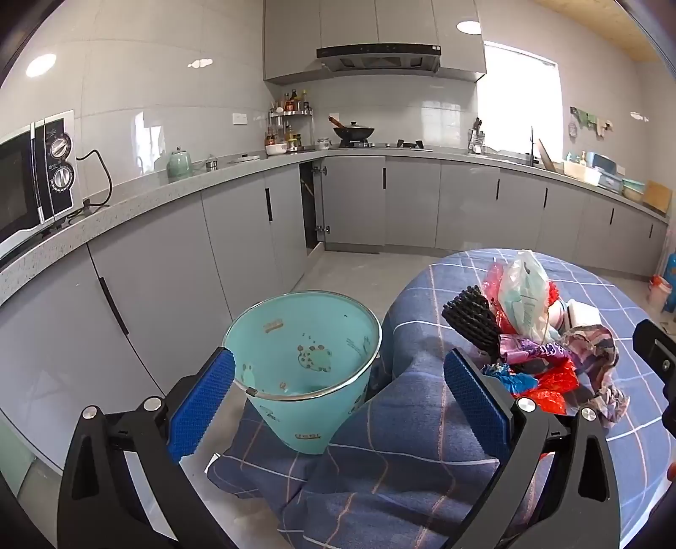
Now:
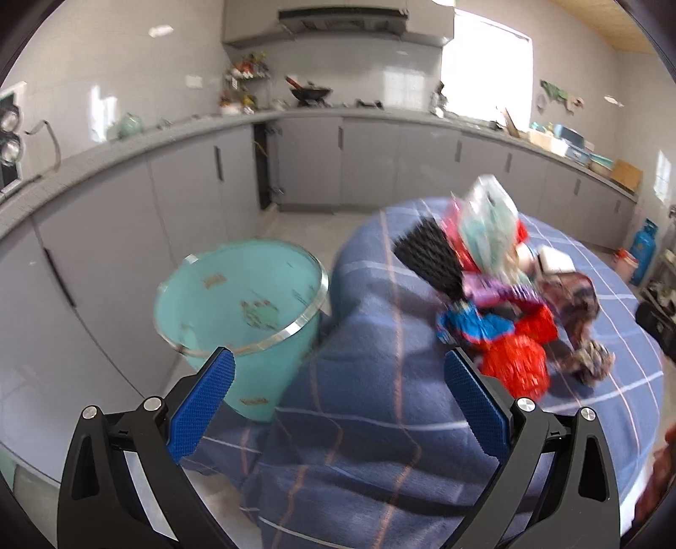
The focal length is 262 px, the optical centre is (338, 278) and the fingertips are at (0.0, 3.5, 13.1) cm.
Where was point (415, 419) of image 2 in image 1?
[453, 457]
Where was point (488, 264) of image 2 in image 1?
[522, 325]
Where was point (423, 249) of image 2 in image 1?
[468, 315]
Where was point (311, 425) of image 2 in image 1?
[360, 459]
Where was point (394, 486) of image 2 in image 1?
[430, 511]
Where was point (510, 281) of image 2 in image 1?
[540, 338]
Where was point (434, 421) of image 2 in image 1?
[469, 458]
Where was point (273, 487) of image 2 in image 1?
[323, 511]
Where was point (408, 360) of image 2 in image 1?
[452, 408]
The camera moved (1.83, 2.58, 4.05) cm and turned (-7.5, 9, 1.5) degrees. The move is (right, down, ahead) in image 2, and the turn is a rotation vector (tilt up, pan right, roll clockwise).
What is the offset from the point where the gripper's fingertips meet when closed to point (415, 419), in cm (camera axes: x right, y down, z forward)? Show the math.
In image 1: (453, 457)
Lens distortion: too large to triangulate
Depth by eye ~ 16.4 cm
Right of the camera ~ 5.5 cm
Down from the camera ~ 10.3 cm
From the fingertips = (right, down, depth) - fingertips = (5.5, 10.3, 16.4) - (0.0, 3.5, 13.1) = (5.5, 6.8, 3.3) cm
Between the fingers? no
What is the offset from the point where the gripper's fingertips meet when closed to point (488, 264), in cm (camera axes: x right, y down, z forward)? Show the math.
In image 1: (522, 325)
Lens distortion: too large to triangulate
Depth by eye ~ 20.8 cm
Right of the camera ~ 13.5 cm
Down from the camera ~ -1.2 cm
From the fingertips = (right, down, depth) - fingertips = (13.5, -1.2, 20.8) - (0.0, 3.5, 13.1) = (13.5, -4.7, 7.7) cm
Between the fingers? no
